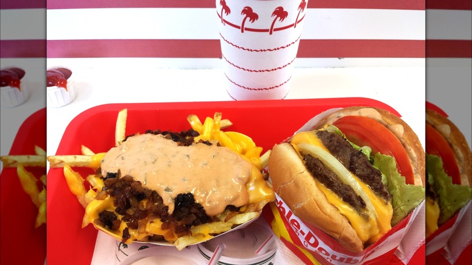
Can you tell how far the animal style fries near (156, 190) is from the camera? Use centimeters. 41 cm.
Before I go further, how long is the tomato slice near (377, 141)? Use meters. 0.07 m.
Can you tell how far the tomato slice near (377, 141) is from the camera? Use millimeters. 397 mm.
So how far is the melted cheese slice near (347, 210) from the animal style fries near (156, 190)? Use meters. 0.15 m.
